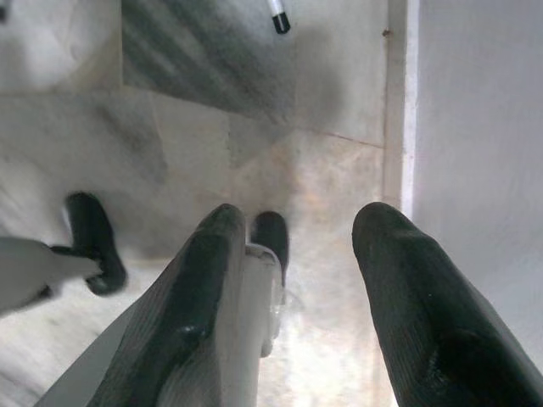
For this photo, is pixel (333, 326) or pixel (53, 281) closer to the camera?
Answer: pixel (53, 281)
Pixel (88, 237) or pixel (468, 89), which one's closer?
Answer: pixel (468, 89)
Work out how far pixel (170, 198) is from the camera's viewpoint. I need it in meters. Leave out the unit.
Answer: 0.647
I'd like the distance from the camera to pixel (198, 88). I need it in meters. Leave out the unit.
Answer: 0.636
Depth of pixel (283, 231) from the viewer, in meters? Leave out the unit.
Answer: 0.643
What is the distance between pixel (333, 326) and pixel (53, 281), measured point to point, in meters? Leave out the unit.
Answer: 0.477
